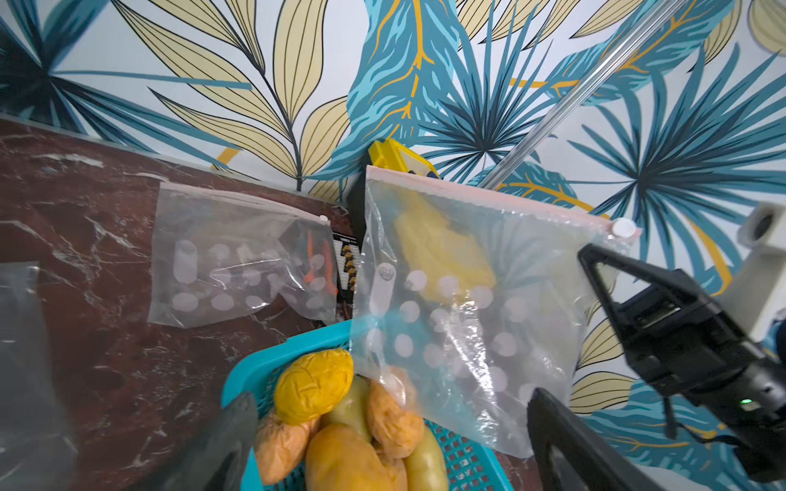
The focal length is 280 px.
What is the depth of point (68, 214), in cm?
30.6
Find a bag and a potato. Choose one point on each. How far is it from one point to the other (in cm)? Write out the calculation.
Bag: pixel (473, 292), depth ~ 27.9 cm
Potato: pixel (397, 426), depth ~ 28.4 cm
Difference across the image ~ 15.2 cm
Depth difference = 28.4 - 27.9 = 0.5 cm
Distance = sqrt(difference across the image**2 + depth difference**2) = sqrt(15.2**2 + 0.5**2) = 15.2 cm
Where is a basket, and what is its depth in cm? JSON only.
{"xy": [476, 473], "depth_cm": 33.3}
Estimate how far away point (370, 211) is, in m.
0.299
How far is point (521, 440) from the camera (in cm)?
27.7
